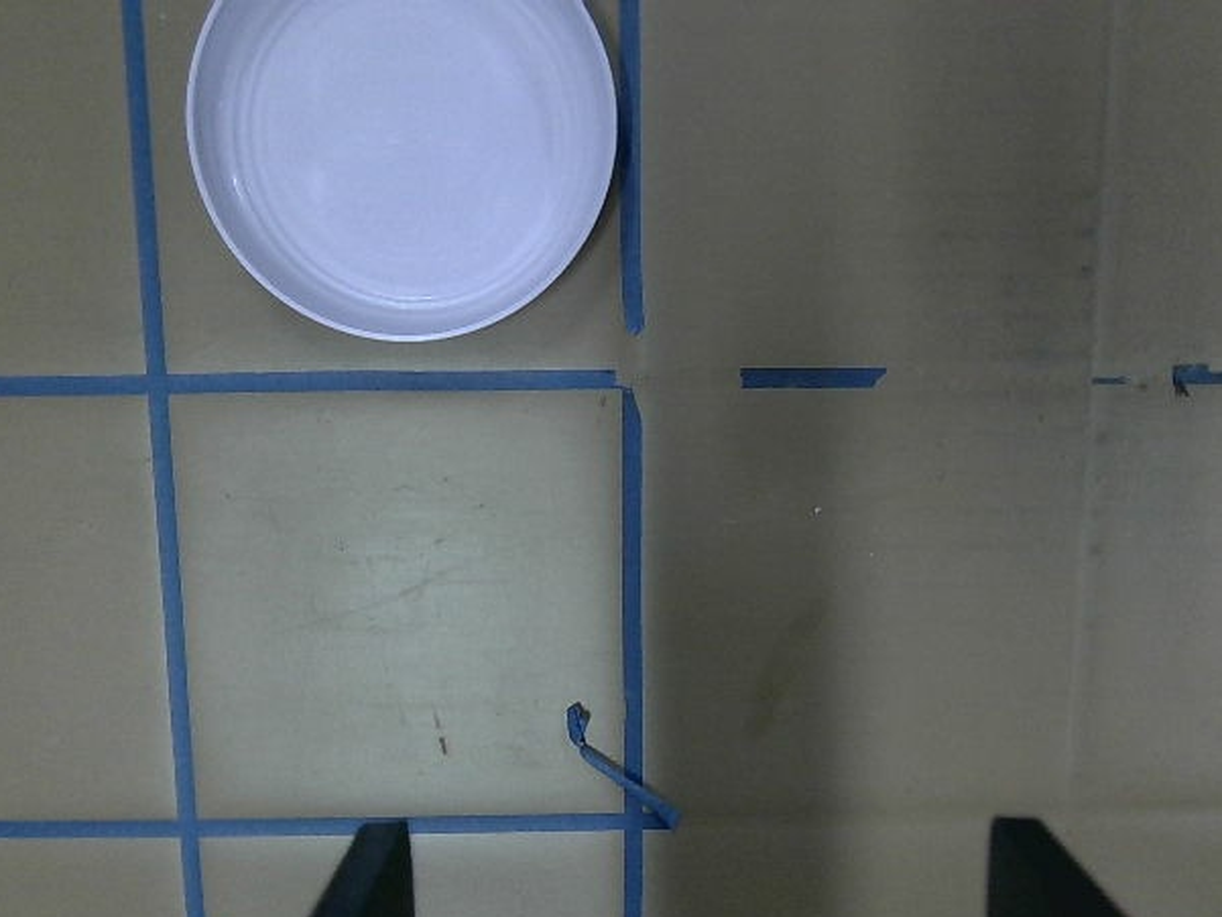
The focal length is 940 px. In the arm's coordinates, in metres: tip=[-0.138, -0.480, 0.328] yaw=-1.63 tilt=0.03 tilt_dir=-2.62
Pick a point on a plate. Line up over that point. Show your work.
Plate: pixel (403, 157)
Going straight down, the gripper lands at: (645, 517)
Offset right in the image ≈ -0.118 m
Offset up in the image ≈ 0.180 m
Image right, in the arm's axes = (cos(yaw), sin(yaw)) = (cos(-1.63), sin(-1.63)) = (-0.059, -0.998)
Image up, in the arm's axes = (-sin(yaw), cos(yaw)) = (0.998, -0.059)
Move = offset right · image right + offset up · image up = -0.118 · (-0.059, -0.998) + 0.180 · (0.998, -0.059) = (0.187, 0.107) m
New position = tip + move = (-0.138, -0.480) + (0.187, 0.107) = (0.049, -0.373) m
Length of the move = √(0.187² + 0.107²) = 0.215 m
Lined up before moving (within 0.02 m)? 0.215 ≥ 0.02, so no
